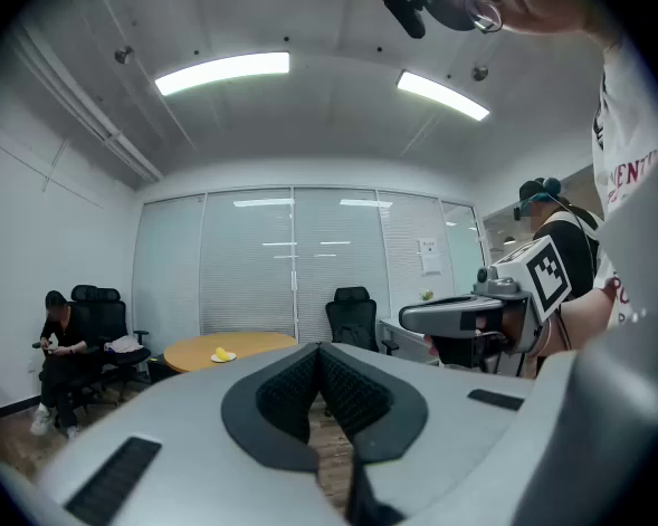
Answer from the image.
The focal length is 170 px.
The point at (394, 179) is at a depth of 2.29 meters.
In this image, the depth of the point at (192, 199) is roughly 1.73 meters.
The point at (346, 298) is at a depth of 1.71 meters.
The direct distance between the point at (196, 340) and the point at (444, 286) works out to 2.97 meters.
The depth of the point at (444, 286) is 2.14 meters.
The estimated depth of the point at (270, 135) from the camera is 2.06 meters.
In this photo, of the point at (196, 340) and the point at (175, 219), the more distant one is the point at (175, 219).
Going straight from the point at (346, 298) to the point at (175, 219) covers 2.34 meters.
